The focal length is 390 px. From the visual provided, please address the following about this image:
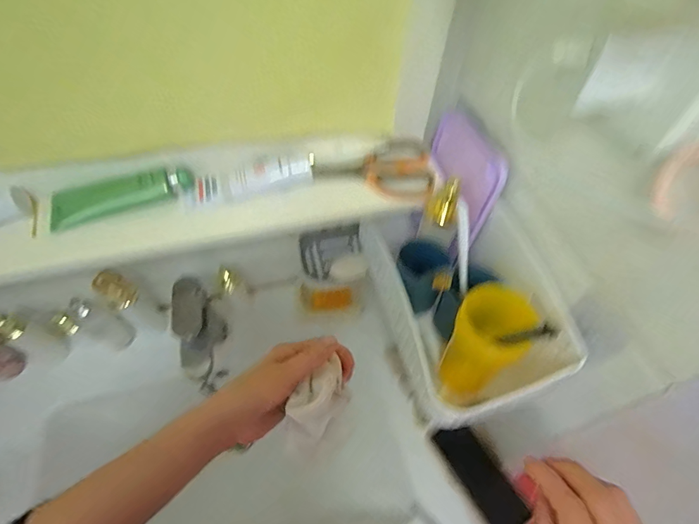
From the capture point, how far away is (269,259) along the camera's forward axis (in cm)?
72.4

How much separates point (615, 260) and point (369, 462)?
474mm

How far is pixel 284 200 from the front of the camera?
0.479m

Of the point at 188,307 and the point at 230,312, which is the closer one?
the point at 188,307

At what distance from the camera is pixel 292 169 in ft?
1.523

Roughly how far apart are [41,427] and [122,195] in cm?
44.0

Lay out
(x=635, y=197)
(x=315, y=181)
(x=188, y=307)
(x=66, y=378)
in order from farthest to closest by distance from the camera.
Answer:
(x=66, y=378)
(x=188, y=307)
(x=315, y=181)
(x=635, y=197)

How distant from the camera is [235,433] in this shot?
324mm

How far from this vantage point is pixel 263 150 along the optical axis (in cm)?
47.6

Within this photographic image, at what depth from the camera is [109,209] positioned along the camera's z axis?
44.2 centimetres

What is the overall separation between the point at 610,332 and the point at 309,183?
1.143 feet

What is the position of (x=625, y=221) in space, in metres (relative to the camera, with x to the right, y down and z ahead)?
(0.215, -0.032, 0.302)

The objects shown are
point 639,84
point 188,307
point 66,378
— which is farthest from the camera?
point 66,378

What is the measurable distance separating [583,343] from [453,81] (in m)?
0.319

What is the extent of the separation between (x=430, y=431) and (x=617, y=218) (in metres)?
0.439

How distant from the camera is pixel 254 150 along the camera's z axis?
0.473 m

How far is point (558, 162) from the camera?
343 mm

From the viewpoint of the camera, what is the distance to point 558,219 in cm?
36.2

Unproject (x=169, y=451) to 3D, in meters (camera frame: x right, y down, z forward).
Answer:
(-0.147, 0.155, 0.316)

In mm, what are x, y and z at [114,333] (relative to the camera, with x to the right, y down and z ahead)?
(-394, 119, 649)

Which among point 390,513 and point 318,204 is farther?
point 390,513

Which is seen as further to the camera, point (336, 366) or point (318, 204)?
point (318, 204)

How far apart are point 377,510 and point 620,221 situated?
0.511 metres
